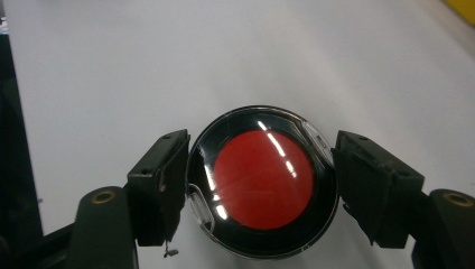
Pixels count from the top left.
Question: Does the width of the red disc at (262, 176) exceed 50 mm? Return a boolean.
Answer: False

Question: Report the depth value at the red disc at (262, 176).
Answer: About 8.3 cm.

